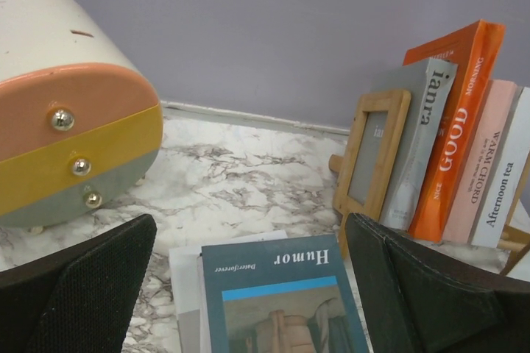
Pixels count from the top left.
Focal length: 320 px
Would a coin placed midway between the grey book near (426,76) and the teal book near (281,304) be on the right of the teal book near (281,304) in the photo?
Yes
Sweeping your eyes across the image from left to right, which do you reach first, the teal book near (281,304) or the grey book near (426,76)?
The teal book
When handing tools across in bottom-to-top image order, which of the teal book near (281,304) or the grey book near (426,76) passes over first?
The teal book
